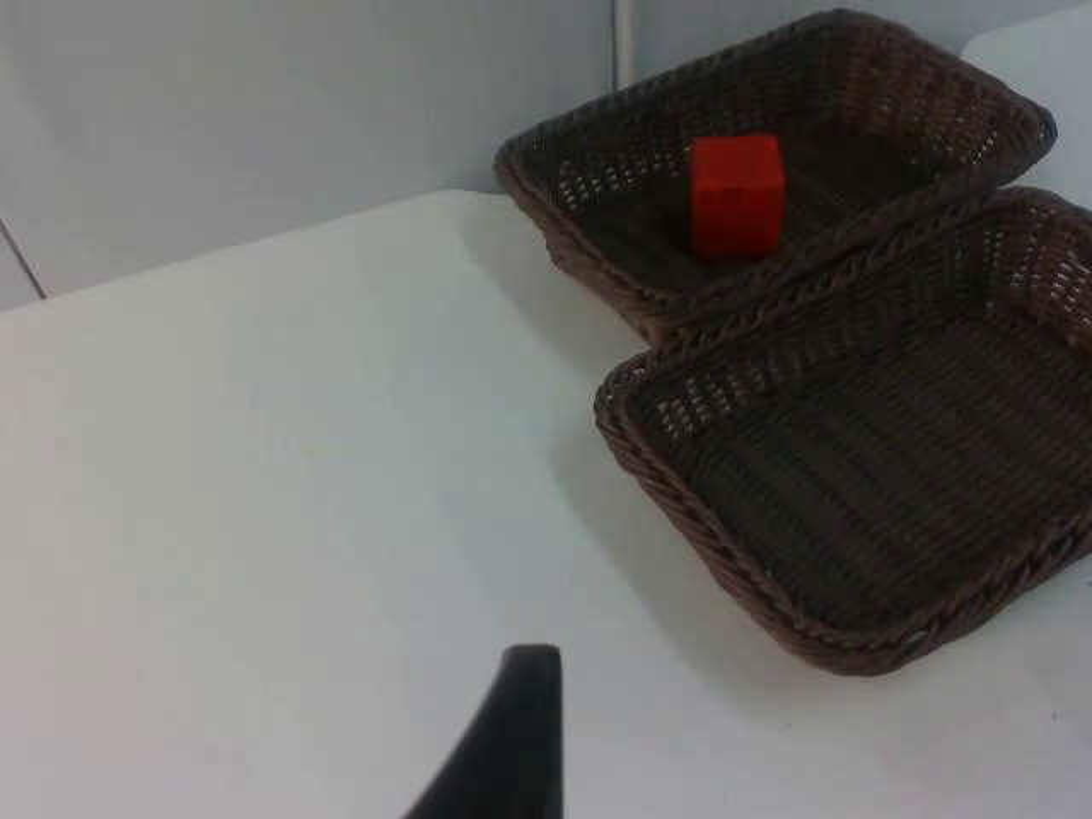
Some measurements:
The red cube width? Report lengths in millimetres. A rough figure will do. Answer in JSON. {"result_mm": 51}
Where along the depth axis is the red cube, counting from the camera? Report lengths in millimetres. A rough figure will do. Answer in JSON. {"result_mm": 586}
